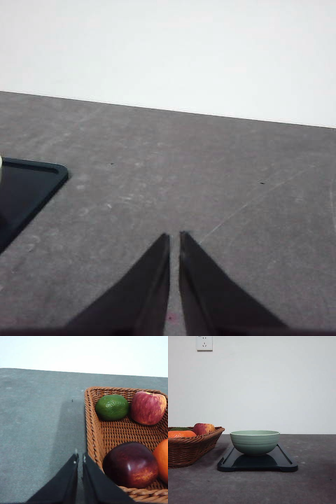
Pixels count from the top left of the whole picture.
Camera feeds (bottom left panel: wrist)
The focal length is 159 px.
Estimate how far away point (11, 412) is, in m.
0.396
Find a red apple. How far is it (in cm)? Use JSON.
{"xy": [148, 407], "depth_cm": 32.3}
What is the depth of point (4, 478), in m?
0.238
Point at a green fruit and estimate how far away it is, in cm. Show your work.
Position in the image: (112, 407)
Edge pixels: (112, 395), (112, 420)
Size in the image = 420 - 395 = 25 px
Real size ≈ 5.7 cm
Depth = focal length × real size / size in the image = 159 × 5.7 / 25 = 36.3 cm
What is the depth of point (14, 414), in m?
0.387
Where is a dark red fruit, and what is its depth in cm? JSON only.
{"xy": [130, 464], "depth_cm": 19.1}
